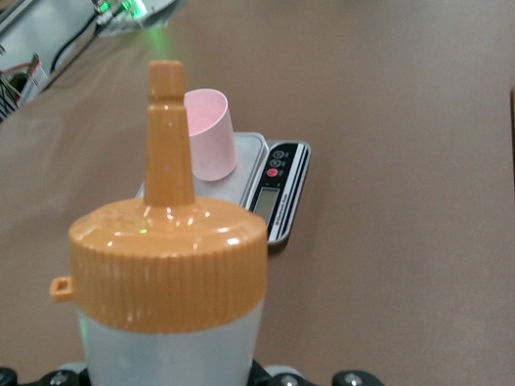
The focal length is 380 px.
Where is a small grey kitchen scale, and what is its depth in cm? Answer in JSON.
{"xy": [267, 180], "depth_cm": 44.1}
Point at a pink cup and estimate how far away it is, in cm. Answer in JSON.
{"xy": [212, 141], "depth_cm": 38.7}
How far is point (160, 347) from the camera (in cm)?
8.2
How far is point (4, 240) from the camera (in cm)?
57.4
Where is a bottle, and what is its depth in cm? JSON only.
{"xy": [166, 282], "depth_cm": 7.7}
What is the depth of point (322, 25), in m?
0.623
